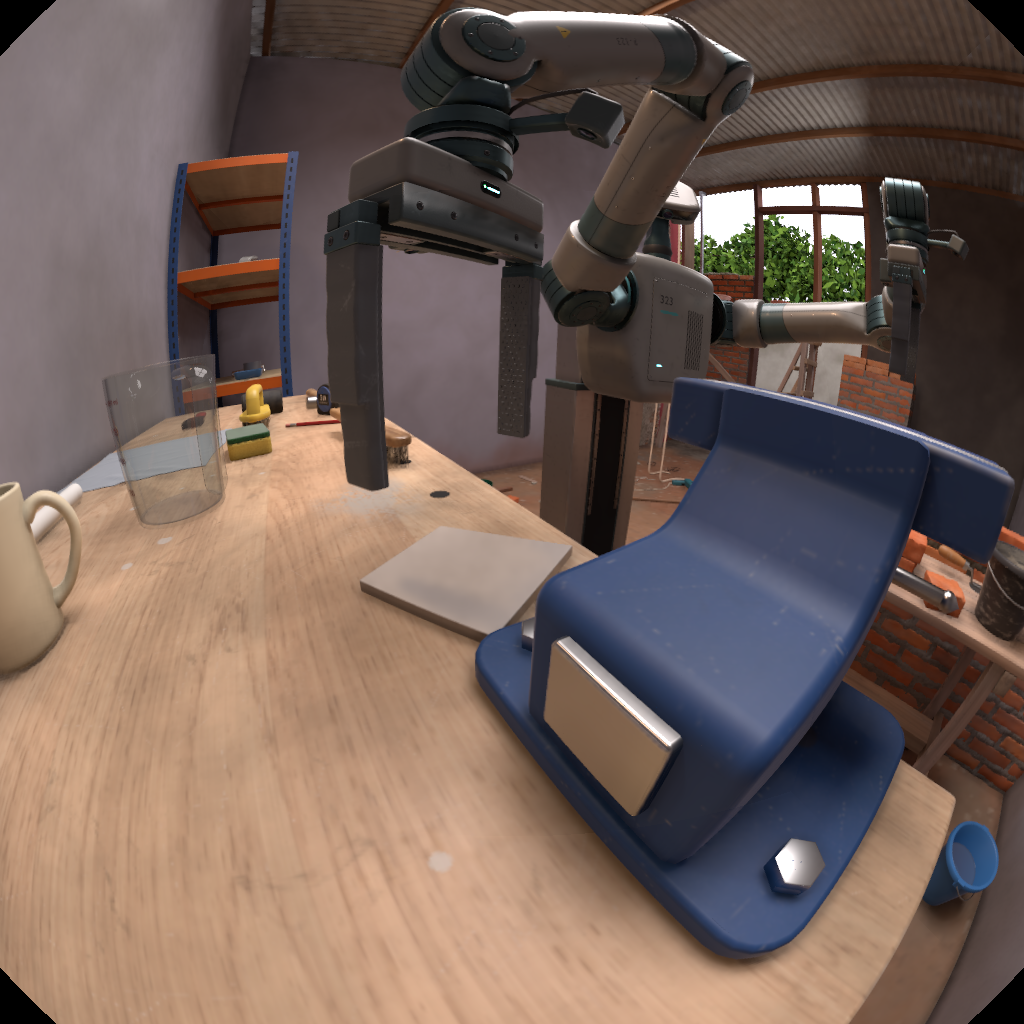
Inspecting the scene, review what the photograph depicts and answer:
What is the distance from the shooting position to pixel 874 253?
2.240m

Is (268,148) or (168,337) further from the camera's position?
(268,148)

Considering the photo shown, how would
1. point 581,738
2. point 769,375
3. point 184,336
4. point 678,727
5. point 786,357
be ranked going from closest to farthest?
point 678,727, point 581,738, point 184,336, point 786,357, point 769,375

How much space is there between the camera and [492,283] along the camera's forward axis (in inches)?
108.93

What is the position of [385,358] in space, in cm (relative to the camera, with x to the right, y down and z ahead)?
(-84.3, -102.2, 253.5)

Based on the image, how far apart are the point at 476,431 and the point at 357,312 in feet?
10.011

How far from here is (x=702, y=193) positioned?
357.4 cm

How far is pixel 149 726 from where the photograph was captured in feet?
0.367

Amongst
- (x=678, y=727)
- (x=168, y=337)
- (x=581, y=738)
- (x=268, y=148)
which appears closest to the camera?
(x=678, y=727)

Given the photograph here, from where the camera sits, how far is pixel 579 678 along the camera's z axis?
0.094m

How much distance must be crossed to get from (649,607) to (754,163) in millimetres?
5048

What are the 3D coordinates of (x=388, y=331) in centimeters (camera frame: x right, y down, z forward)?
(-81.8, -119.6, 247.7)

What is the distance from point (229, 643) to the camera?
0.171 metres

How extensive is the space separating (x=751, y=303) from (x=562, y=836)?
1024mm

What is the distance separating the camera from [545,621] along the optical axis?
4.50 inches

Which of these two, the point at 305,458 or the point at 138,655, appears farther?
the point at 305,458

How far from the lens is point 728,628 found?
90 mm

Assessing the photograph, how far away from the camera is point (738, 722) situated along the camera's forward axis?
0.216 ft

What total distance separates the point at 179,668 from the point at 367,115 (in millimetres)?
3238

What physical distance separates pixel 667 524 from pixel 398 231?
18.6 centimetres

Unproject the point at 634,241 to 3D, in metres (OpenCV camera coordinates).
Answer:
(0.177, -0.391, 0.490)

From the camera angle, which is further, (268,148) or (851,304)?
(268,148)

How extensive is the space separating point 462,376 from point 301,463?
2.628m
